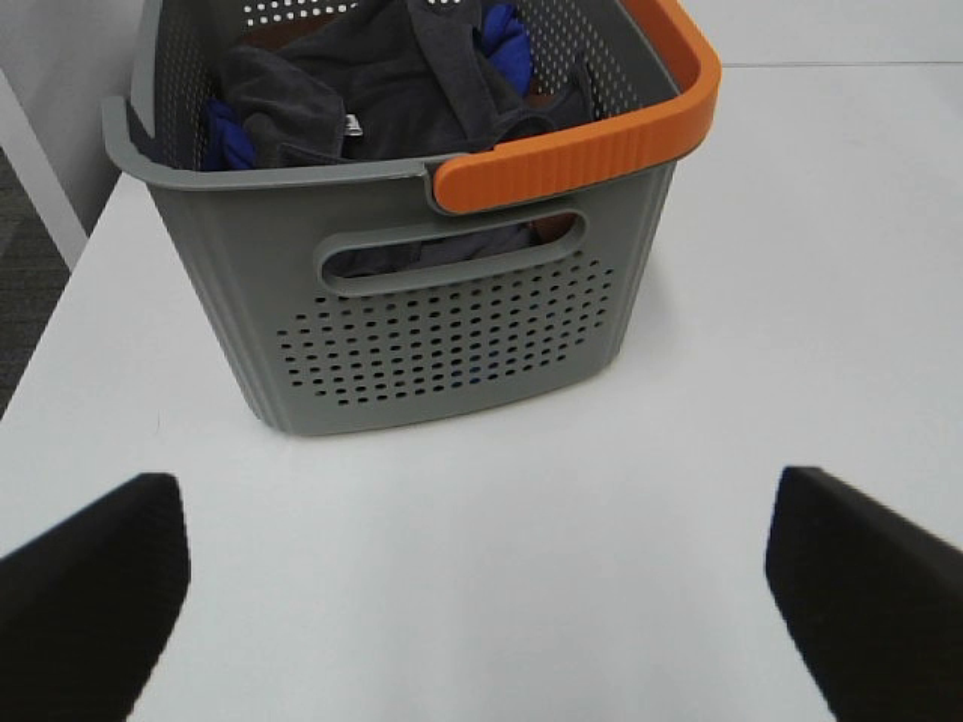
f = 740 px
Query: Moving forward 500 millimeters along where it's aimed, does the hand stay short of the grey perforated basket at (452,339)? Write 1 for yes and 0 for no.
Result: 0
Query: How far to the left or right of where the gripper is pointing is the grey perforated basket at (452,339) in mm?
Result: For the grey perforated basket at (452,339): 10 millimeters to the left.
